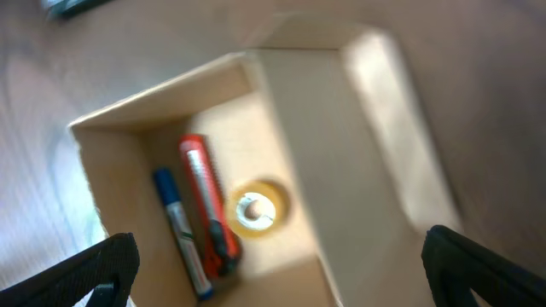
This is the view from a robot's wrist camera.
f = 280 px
<question>depth check: the box at pixel (300, 105) vs the yellow tape roll at pixel (254, 207), which is farther</question>
<answer>I'd go with the yellow tape roll.</answer>
<question>Estimate the yellow tape roll at pixel (254, 207)'s real width, not how big it looks in the image. Report lengths in m.</question>
<answer>About 0.065 metres across.</answer>
<question>How far is it from the blue-capped marker at pixel (164, 180) over to the yellow tape roll at pixel (254, 207) in m?</question>
<answer>That's roughly 0.098 metres.</answer>
<question>Estimate how far from the lens the blue-capped marker at pixel (164, 180) is. Report lengths in m.</question>
<answer>Depth: 0.287 metres.</answer>
